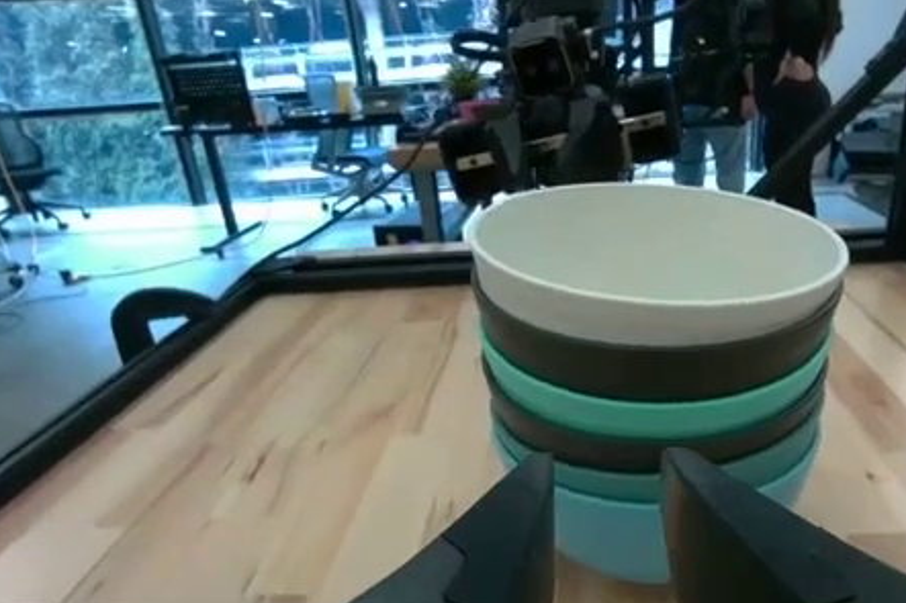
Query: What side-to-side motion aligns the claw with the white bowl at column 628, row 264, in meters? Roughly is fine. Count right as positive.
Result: 0.03
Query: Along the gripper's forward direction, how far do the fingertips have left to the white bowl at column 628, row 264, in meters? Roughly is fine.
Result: 0.23
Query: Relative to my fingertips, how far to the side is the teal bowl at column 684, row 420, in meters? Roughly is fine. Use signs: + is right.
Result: 0.04
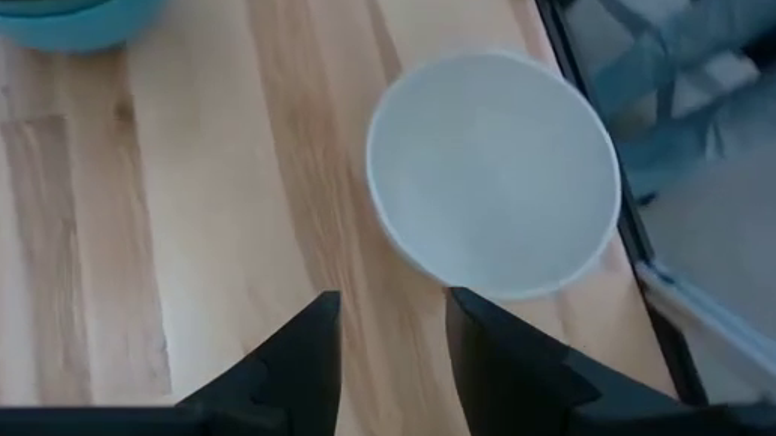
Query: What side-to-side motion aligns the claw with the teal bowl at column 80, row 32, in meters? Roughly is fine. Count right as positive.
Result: -0.16
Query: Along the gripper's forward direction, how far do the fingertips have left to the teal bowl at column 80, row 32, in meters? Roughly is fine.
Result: 0.20
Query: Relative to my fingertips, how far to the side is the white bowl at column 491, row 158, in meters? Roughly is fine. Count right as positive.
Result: 0.09
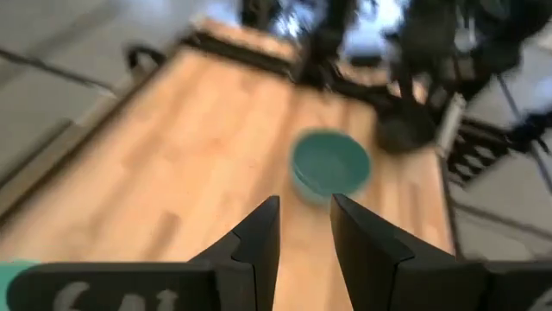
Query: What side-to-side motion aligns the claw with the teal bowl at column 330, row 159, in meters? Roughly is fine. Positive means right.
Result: 0.09
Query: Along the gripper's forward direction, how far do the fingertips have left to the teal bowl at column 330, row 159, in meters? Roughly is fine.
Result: 0.40
